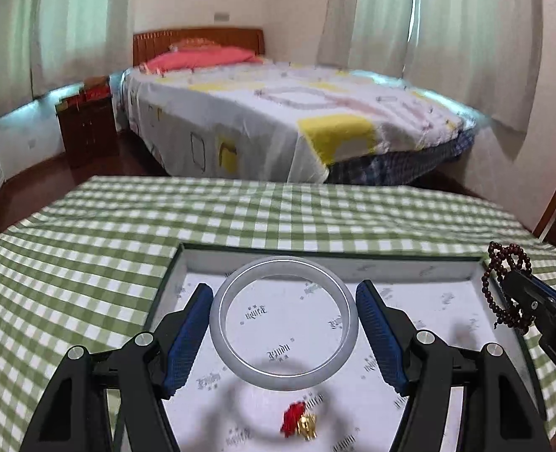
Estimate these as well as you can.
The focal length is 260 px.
> Tell me the distance from the viewpoint to point (136, 108). Use centimetres. Tell me briefly.
Roughly 126.0 centimeters.
> Check whether the distance from the camera to point (386, 91) exceeds 200 centimeters.
No.
> Taking depth into account, what's the distance between point (136, 108) and point (386, 91) in centimetres? Tell me briefly.
It's about 141.0 centimeters.
